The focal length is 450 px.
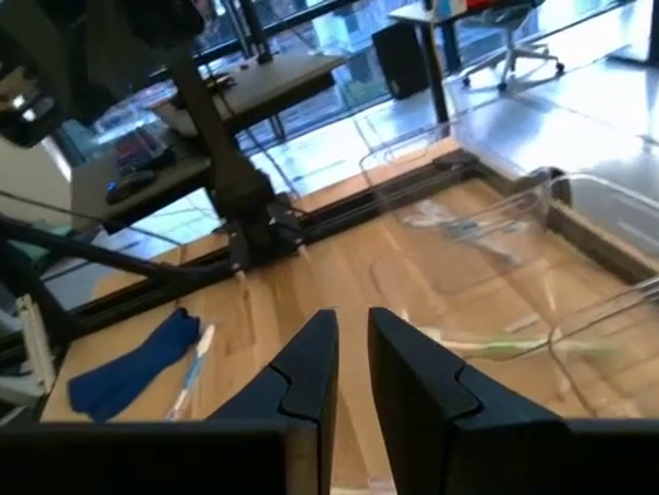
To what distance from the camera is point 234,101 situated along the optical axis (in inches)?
45.25

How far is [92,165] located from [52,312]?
79.7 centimetres

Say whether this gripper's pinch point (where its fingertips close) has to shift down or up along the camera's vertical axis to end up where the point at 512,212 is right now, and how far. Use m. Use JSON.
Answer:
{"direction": "up", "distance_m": 0.064}

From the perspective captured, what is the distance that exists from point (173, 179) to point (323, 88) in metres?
0.453

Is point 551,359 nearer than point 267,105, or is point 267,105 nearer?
point 551,359

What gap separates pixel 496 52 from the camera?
3.602 meters

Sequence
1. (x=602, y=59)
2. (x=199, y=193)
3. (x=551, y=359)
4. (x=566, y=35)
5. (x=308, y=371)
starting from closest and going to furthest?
(x=308, y=371) < (x=551, y=359) < (x=199, y=193) < (x=602, y=59) < (x=566, y=35)

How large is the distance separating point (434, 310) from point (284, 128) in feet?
11.163

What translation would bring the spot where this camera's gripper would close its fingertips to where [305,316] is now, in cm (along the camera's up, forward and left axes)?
(-7.3, 48.0, 4.0)

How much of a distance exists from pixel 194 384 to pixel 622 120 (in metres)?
2.730

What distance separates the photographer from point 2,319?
1.299 m

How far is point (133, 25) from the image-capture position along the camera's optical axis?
7.84 inches

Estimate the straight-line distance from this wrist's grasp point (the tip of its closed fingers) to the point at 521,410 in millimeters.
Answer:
53

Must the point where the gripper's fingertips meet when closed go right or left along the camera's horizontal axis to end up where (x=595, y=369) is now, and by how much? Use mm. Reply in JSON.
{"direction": "right", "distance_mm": 231}

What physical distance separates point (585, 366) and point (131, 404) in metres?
0.514

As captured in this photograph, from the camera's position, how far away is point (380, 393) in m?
0.092

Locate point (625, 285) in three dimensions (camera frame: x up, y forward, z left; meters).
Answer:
(-0.039, 0.469, -0.308)

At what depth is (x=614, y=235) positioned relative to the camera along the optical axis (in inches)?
19.88

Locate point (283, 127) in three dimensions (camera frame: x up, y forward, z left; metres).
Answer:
(1.002, 3.704, 0.386)

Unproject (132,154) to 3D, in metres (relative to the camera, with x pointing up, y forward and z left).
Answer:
(0.262, 1.235, 0.556)

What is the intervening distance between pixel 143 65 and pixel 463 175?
609mm

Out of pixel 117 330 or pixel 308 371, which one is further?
pixel 117 330

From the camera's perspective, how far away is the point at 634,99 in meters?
2.584

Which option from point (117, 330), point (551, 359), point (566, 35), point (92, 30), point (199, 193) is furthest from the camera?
point (566, 35)

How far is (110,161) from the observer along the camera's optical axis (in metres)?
1.297

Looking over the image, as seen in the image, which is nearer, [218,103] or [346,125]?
[218,103]

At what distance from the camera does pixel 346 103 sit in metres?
3.749
